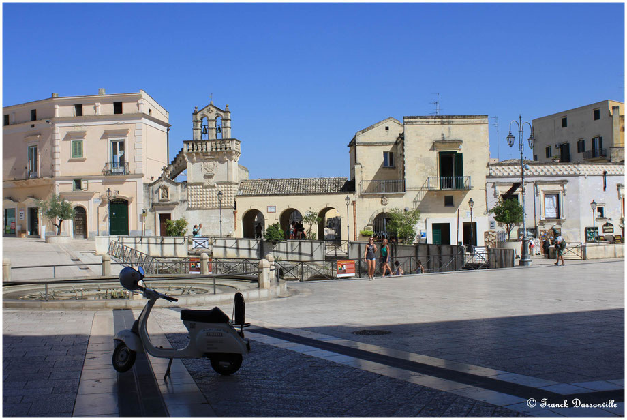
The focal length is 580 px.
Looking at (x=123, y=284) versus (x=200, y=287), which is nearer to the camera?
(x=123, y=284)

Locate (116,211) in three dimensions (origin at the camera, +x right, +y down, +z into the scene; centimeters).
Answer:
(-1350, 12, 4000)

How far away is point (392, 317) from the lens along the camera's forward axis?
1179 cm

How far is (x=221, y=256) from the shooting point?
31250mm

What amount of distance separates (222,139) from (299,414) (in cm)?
3573

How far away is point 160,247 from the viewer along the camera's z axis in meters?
30.6

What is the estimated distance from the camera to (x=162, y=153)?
43.8m

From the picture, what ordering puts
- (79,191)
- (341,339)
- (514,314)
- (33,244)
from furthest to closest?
(79,191) > (33,244) > (514,314) > (341,339)

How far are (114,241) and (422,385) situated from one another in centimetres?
2664

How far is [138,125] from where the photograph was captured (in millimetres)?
40000

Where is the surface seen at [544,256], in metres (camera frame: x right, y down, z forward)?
(12.75, 2.57, 32.22)

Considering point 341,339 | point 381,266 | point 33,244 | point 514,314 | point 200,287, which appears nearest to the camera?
point 341,339

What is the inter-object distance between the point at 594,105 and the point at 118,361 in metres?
49.2

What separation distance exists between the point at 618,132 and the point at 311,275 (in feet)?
103

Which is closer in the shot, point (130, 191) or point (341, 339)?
point (341, 339)

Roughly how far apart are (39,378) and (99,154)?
36064 mm

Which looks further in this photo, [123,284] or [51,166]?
[51,166]

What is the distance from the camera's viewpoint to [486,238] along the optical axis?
3825cm

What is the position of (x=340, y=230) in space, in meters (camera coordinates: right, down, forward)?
(1.83, 1.37, 39.75)

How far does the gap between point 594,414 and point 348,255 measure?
24.6 meters

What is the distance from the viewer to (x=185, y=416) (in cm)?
534

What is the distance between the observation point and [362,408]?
5.55 metres

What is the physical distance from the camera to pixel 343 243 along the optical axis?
1495 inches
